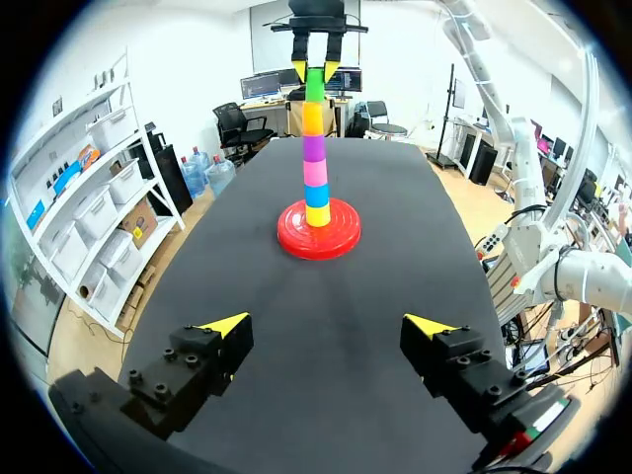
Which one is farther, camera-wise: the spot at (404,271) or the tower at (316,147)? spot at (404,271)
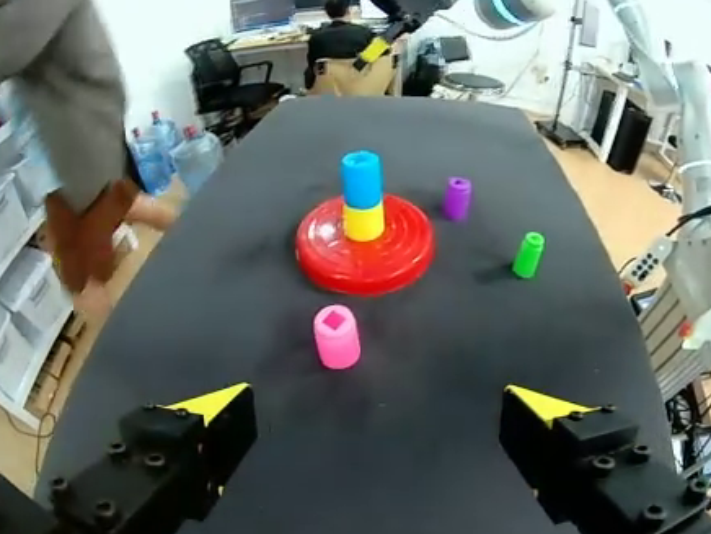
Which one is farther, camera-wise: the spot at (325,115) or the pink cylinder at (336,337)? spot at (325,115)
